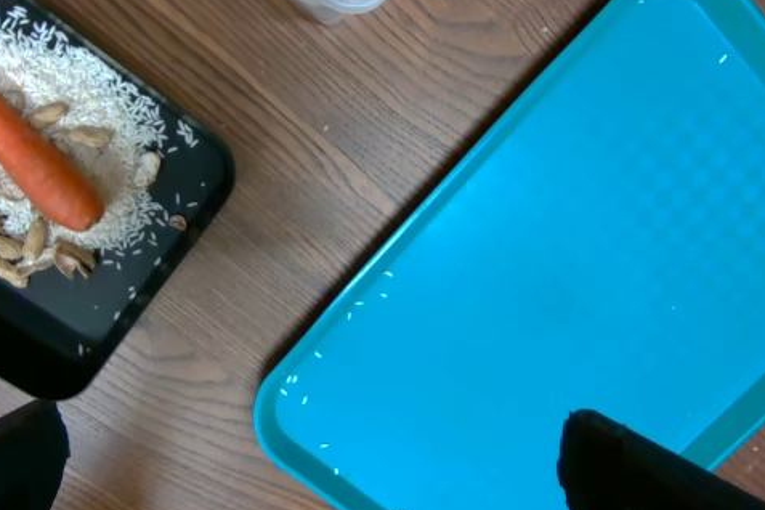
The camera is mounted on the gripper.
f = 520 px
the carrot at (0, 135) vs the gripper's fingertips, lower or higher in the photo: higher
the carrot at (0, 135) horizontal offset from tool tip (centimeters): left by 17
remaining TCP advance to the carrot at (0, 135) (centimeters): 20
